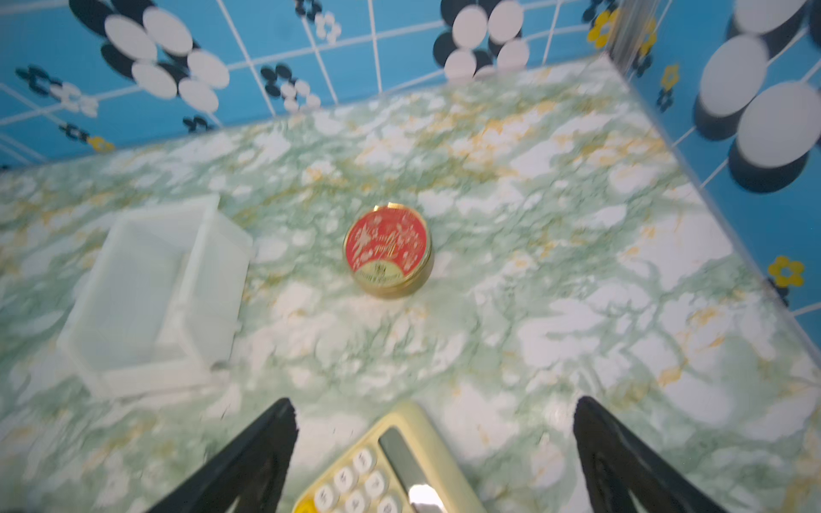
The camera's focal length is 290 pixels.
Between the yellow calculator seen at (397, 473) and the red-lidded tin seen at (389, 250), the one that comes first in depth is the yellow calculator.
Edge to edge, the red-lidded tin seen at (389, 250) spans 0.092 m.
